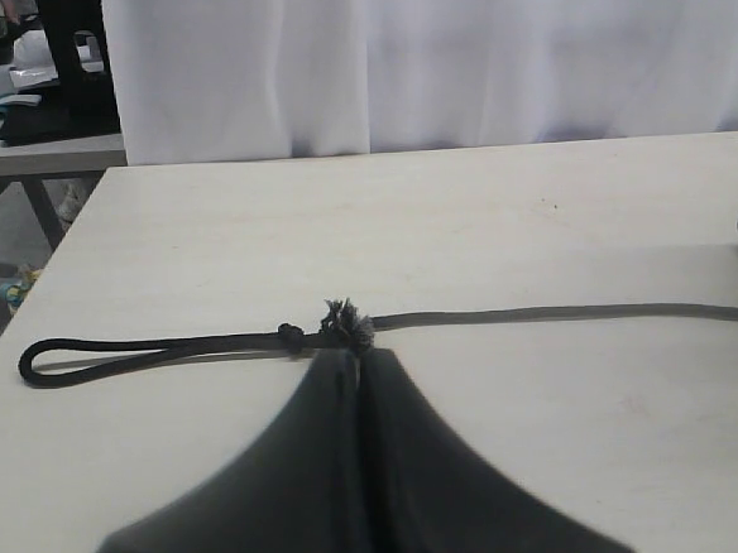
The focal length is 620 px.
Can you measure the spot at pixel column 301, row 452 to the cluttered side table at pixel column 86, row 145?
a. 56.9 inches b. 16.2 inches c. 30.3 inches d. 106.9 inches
c.
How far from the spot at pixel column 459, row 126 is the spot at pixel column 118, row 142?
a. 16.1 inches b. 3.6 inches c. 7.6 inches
a.
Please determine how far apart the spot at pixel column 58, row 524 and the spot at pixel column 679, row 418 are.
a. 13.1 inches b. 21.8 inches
a.
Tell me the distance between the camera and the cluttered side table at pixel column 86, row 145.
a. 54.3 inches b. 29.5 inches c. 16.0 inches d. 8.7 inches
b.
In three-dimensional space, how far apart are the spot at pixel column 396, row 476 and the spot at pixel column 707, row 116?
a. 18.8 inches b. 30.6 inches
b.
